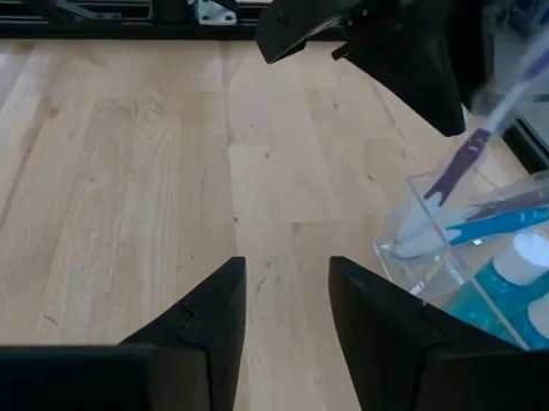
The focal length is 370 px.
the station at (501, 251) distance (gripper tips)	156mm
